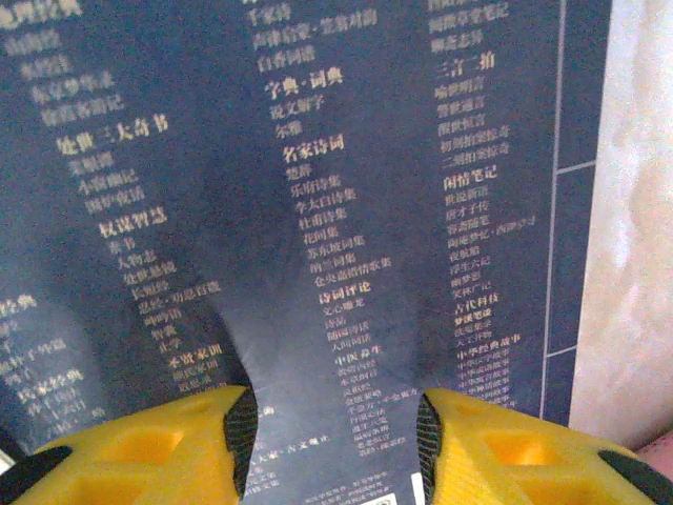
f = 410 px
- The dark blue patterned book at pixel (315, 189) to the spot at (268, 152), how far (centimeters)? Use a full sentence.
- The distance from the dark blue patterned book at pixel (315, 189) to the spot at (268, 152) is 1.1 cm.
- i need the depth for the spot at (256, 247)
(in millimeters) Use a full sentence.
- Relative to the camera, the spot at (256, 247) sits at a depth of 80 mm.
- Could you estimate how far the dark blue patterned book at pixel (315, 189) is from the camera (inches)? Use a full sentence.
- The distance between the lens and the dark blue patterned book at pixel (315, 189) is 3.1 in.
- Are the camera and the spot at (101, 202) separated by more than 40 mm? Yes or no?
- yes
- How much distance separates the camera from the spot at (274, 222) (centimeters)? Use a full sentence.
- The spot at (274, 222) sits 7.9 cm from the camera.
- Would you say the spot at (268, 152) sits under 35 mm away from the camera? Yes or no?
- no
